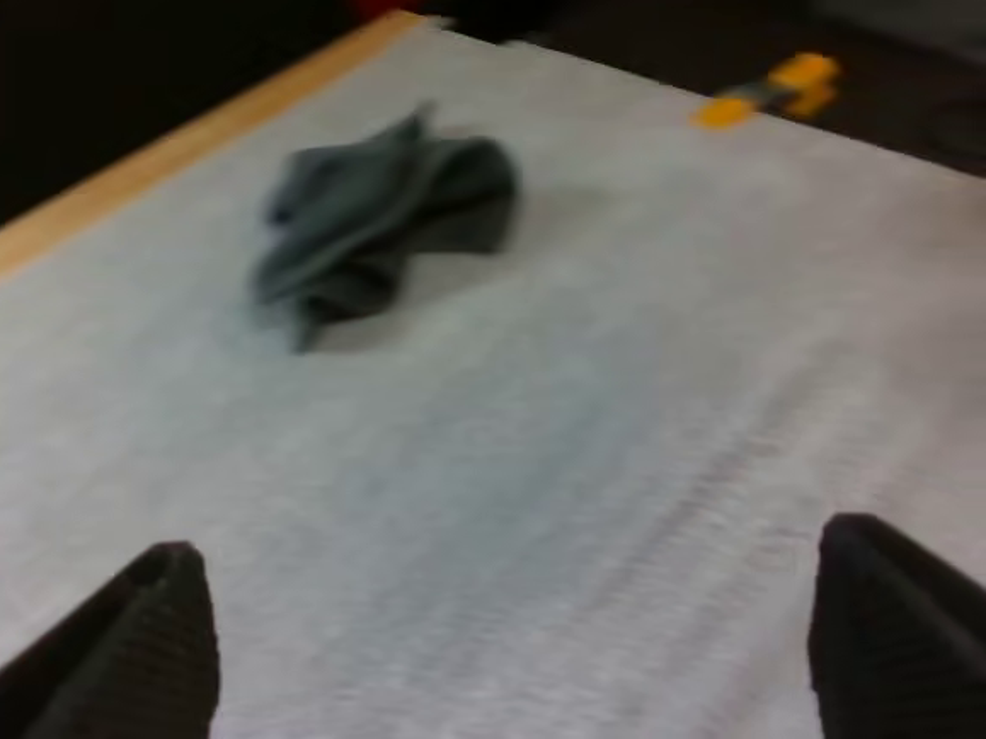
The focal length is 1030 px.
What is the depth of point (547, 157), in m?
0.694
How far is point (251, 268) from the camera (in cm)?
63.5
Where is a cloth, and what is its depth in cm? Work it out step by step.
Pixel: (385, 198)
Opposite edges: (259, 273), (502, 149)
Apparent span = √((502 − 259)² + (273 − 149)²) = 273 px
Real span ≈ 16.9 cm
Depth = focal length × real span ÷ apparent span = 1030 × 16.9 ÷ 273 = 63.8 cm
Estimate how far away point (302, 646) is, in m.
0.442
